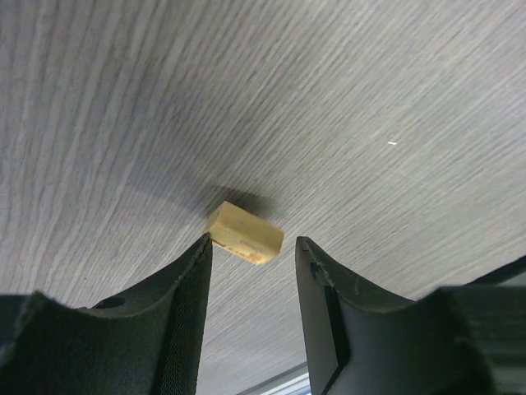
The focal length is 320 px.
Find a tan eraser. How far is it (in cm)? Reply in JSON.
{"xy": [245, 234], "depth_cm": 13.9}
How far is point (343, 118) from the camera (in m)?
0.12
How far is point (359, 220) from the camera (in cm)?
17.3
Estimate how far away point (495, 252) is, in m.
0.22
